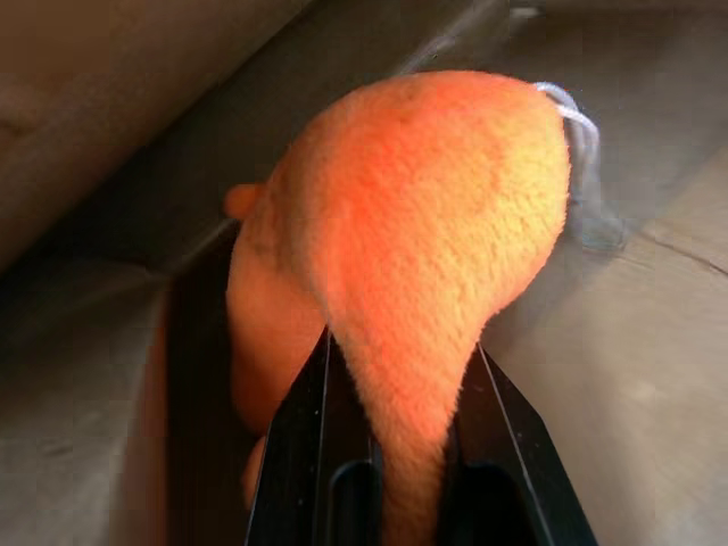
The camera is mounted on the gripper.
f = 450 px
Query: What's the depth of the orange plush toy at 398,263 in this frame, in cm?
Result: Around 6.2 cm
Query: what depth is pixel 333,410 at
Answer in cm.
Result: Around 6.3 cm
Query: Compute the depth of pixel 455,225 in camera coordinates. Answer in cm.
Result: Around 6.3 cm
